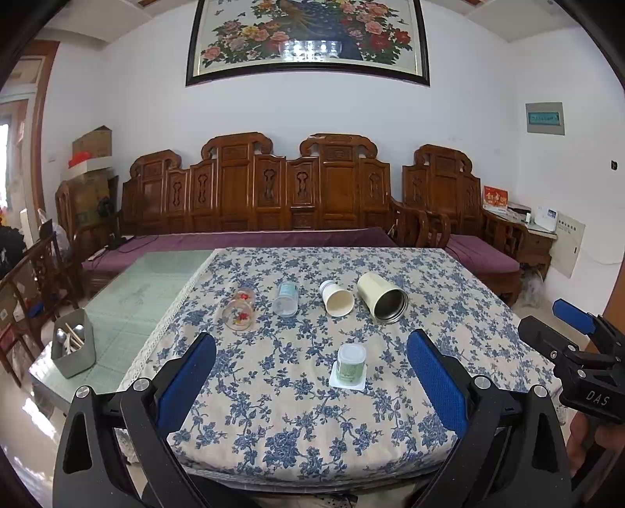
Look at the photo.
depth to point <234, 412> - 31.7 centimeters
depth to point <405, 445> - 25.9 centimeters
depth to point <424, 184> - 152.4 centimeters
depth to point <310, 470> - 23.8 centimeters
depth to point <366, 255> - 90.3 centimeters
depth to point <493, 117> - 129.7 centimeters
